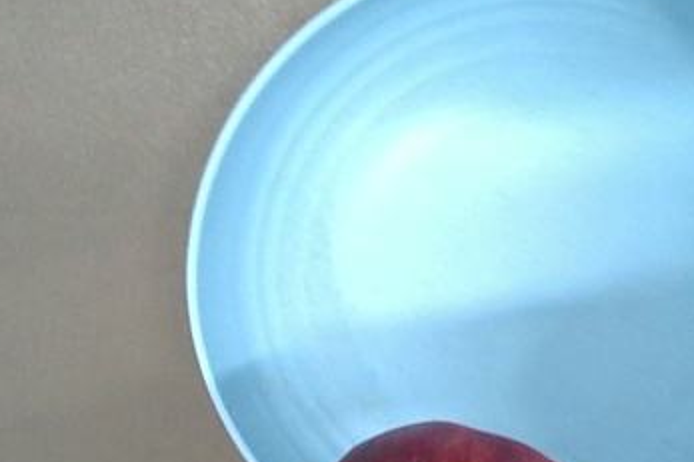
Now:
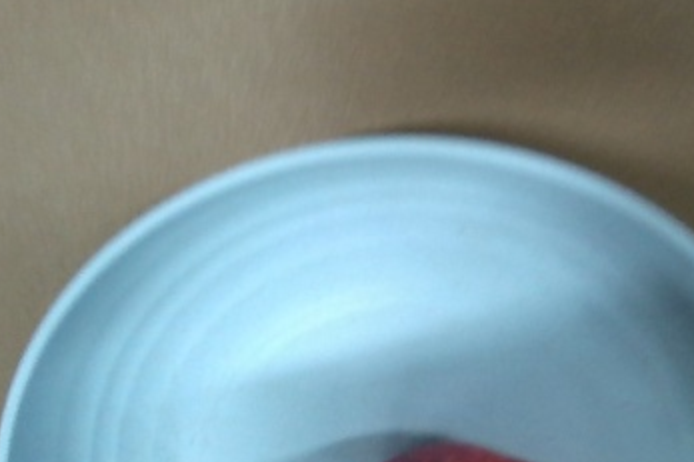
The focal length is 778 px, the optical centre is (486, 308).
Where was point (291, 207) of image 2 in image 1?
[468, 3]
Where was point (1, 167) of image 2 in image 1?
out of view
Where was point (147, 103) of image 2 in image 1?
out of view
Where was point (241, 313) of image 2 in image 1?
[406, 101]
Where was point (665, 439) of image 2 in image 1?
out of view
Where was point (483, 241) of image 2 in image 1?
[625, 52]
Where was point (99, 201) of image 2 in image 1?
out of view
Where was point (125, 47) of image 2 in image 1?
out of view
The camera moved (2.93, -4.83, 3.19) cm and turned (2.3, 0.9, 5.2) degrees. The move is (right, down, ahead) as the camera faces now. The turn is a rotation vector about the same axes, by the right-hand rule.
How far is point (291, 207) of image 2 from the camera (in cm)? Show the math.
Same point in image 1: (468, 3)
Lens distortion: small
With the camera's turn undone = (468, 3) rotated by (-2.3, -0.9, -5.2) degrees = (430, 42)
Disparity in y = 42 - 207 = -165 px
Pixels from centre = 42 - 308 = -266 px
Depth = (focal length * move down - pixels from centre * move ahead) / disparity = (778 * (-4.83) - (-266) * 3.19) / (-165) = (-3757.74 - (-848.54)) / (-165) = -2909.2 / (-165) = 17.6 cm
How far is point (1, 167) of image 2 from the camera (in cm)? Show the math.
Same point in image 1: out of view, so can't triangulate
Estimated depth ~ 18.6 cm
